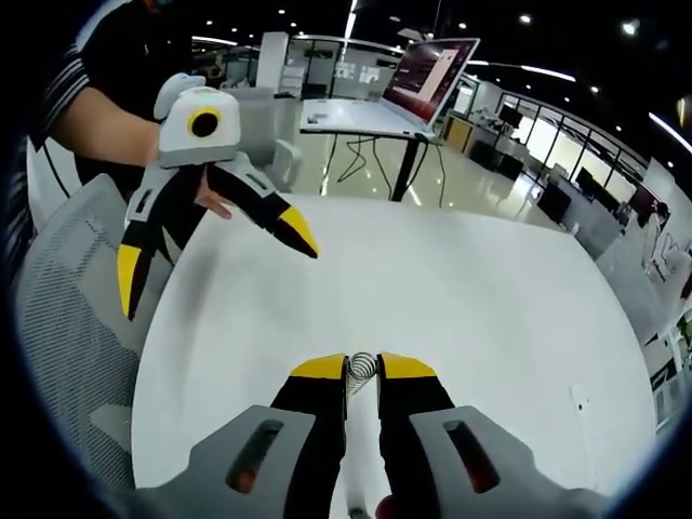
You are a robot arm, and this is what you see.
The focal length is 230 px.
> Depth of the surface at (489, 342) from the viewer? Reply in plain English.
It's about 0.249 m away.
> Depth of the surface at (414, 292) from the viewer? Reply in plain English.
It's about 0.294 m away.
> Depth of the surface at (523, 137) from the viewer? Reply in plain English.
It's about 3.706 m away.
